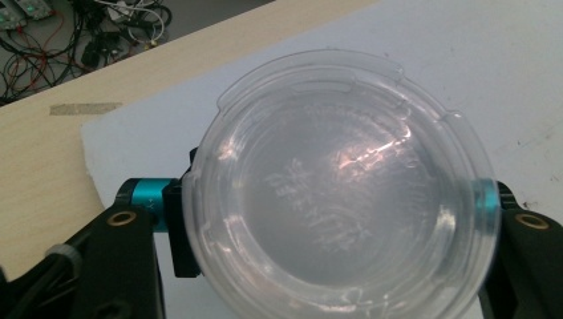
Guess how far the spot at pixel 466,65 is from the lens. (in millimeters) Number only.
285
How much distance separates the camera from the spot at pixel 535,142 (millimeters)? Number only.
254
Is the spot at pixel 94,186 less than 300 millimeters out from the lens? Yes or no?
Yes
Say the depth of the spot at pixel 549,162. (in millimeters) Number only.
247
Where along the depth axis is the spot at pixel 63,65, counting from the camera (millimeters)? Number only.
1047
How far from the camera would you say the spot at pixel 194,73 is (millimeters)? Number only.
295
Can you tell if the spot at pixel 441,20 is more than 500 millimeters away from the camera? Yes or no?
No
